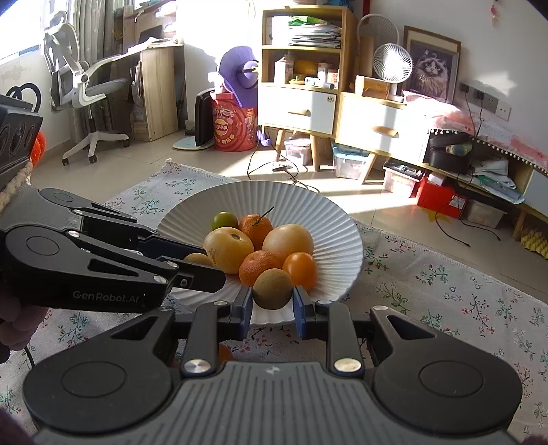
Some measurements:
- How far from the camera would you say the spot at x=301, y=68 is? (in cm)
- 102.2 cm
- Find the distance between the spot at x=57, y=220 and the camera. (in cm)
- 11.4 cm
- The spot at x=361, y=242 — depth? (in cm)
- 24.0 cm
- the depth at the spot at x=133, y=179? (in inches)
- 45.3 in
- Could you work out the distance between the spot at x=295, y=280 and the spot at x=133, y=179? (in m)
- 1.237 m
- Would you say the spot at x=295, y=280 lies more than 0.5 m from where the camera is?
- No
